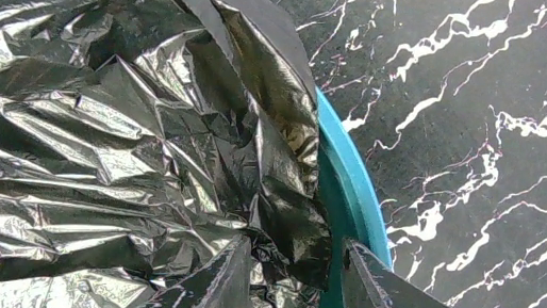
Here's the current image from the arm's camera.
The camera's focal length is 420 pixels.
end effector approach distance the trash bin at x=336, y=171 - 0.6 inches
the trash bin offset from gripper (L/R) - Right by 0.5 inches
